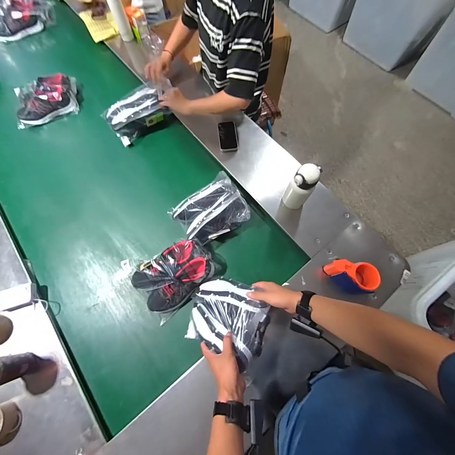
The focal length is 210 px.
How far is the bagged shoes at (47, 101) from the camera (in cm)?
96.8
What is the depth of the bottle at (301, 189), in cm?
70.6
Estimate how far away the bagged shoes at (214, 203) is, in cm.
75.9
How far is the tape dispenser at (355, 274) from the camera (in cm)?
67.5
